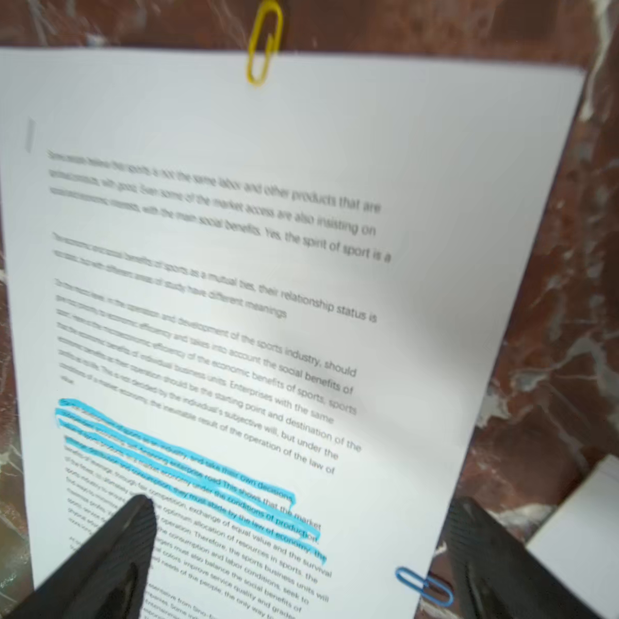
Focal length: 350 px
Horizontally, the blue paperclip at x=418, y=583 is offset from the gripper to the right.
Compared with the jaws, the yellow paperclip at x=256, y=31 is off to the left.
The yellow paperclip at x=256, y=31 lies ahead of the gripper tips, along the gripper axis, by 7 centimeters.
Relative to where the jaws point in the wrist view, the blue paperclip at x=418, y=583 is 5 centimeters down.
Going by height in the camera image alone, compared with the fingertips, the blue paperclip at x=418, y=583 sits lower.
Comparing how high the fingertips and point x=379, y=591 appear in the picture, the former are higher.
